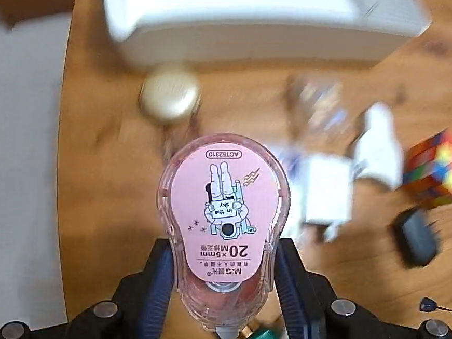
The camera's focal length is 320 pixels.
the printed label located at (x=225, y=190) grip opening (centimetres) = 3.3
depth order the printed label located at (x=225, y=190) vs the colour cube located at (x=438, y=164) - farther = colour cube
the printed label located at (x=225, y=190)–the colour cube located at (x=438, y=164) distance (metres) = 0.233
